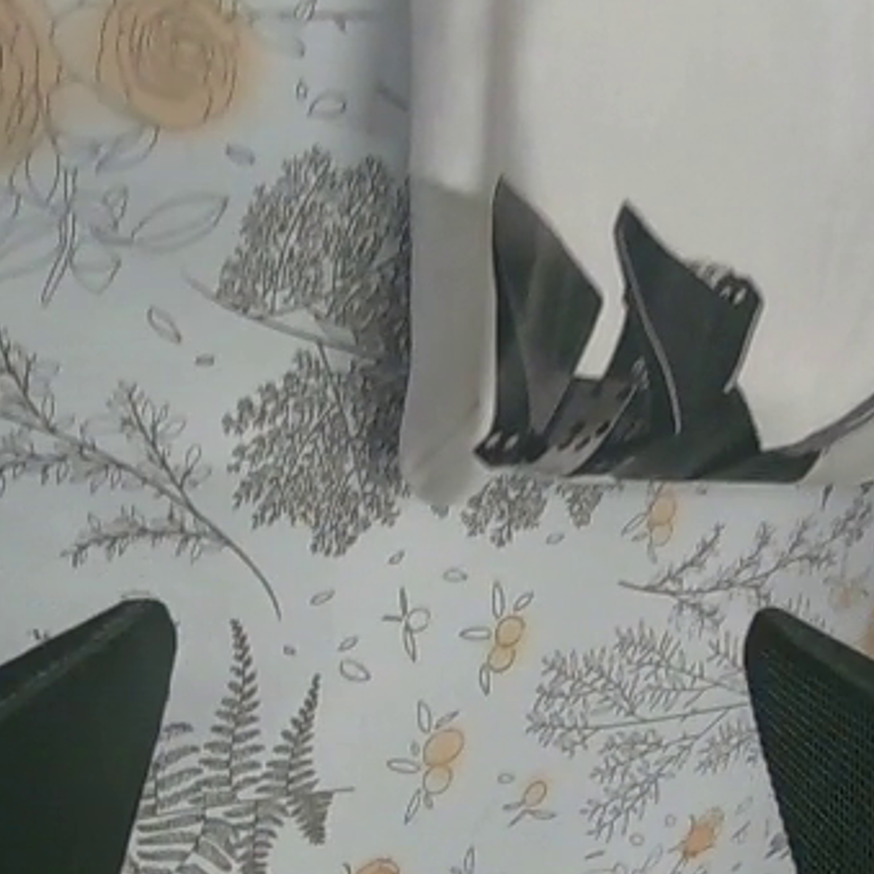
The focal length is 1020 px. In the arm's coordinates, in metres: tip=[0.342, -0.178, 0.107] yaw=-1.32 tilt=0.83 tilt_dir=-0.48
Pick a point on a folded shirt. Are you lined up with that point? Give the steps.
Folded shirt: at (738, 109)
Spot straight below the gripper: (213, 488)
Error right in the image ≈ 0.106 m
Error up in the image ≈ 0.078 m
Image right, in the arm's axes = (cos(yaw), sin(yaw)) = (cos(-1.32), sin(-1.32)) = (0.248, -0.969)
Image up, in the arm's axes = (-sin(yaw), cos(yaw)) = (0.969, 0.248)
Move = error right × image right + error up × image up = 0.106 × (0.248, -0.969) + 0.078 × (0.969, 0.248) = (0.102, -0.083) m
Goal = tip + move = (0.342, -0.178) + (0.102, -0.083) = (0.444, -0.261) m
Length of the move = √(0.102² + (-0.083)²) = 0.132 m
Lined up (within 0.02 m)? 0.132 ≥ 0.02, so no
